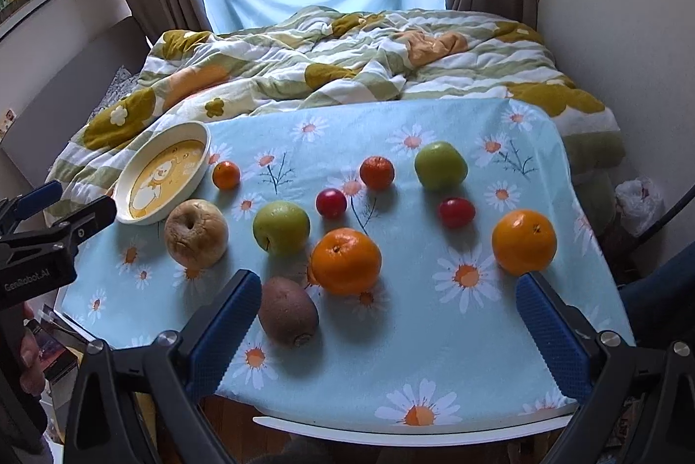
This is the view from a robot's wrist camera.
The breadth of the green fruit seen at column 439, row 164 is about 0.048 m.
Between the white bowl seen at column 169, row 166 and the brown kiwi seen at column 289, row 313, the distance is 0.348 m.
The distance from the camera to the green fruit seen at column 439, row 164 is 0.285 m.
